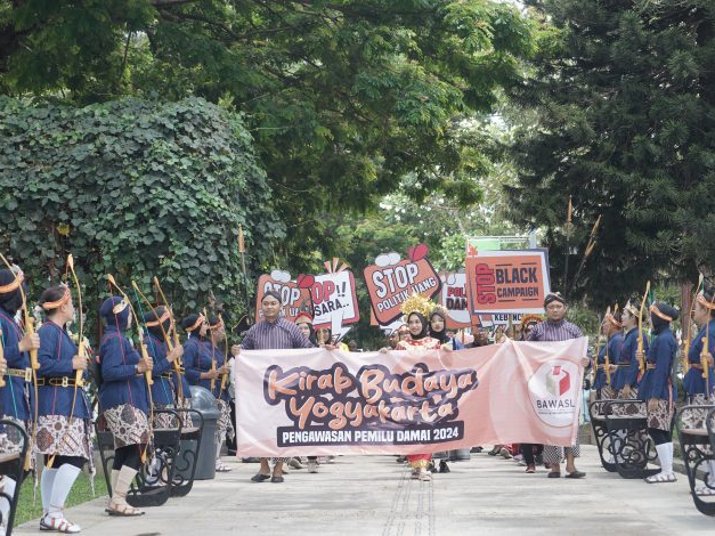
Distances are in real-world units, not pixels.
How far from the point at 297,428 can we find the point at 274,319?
150cm

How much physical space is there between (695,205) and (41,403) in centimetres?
1560

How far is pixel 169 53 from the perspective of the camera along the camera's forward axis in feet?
71.4

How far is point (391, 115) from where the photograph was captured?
2260 centimetres

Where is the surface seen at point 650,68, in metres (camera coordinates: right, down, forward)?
(5.46, -3.71, 25.08)

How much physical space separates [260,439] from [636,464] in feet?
15.1

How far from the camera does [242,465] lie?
68.3ft

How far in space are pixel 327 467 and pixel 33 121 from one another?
707 cm

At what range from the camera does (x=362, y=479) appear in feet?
57.1

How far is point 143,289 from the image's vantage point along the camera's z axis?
17052 mm

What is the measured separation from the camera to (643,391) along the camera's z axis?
15294 millimetres

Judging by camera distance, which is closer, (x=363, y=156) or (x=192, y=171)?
(x=192, y=171)

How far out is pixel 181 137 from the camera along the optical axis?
1734 cm

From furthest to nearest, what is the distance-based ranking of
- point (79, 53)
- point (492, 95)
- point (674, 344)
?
point (492, 95) → point (79, 53) → point (674, 344)

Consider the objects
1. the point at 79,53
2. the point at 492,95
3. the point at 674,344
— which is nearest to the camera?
the point at 674,344

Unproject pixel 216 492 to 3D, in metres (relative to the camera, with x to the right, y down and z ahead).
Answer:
(-1.59, 2.53, 15.14)

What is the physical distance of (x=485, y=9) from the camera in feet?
69.6

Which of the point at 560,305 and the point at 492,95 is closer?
the point at 560,305

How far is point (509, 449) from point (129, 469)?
10.9 metres

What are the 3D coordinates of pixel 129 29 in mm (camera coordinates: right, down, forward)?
(-3415, -3577, 20112)

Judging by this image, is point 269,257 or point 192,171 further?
point 269,257

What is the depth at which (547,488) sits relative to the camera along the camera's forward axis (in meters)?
15.1

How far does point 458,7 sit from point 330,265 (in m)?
5.97
